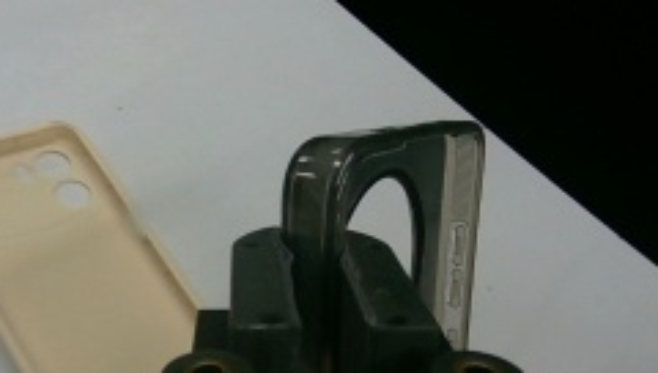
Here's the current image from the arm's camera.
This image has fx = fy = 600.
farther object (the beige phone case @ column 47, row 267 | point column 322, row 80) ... Point column 322, row 80.
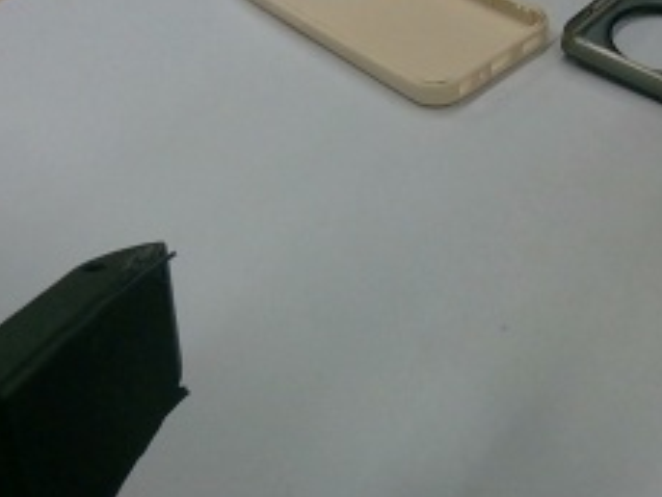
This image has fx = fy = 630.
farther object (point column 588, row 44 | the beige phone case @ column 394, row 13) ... The beige phone case @ column 394, row 13.
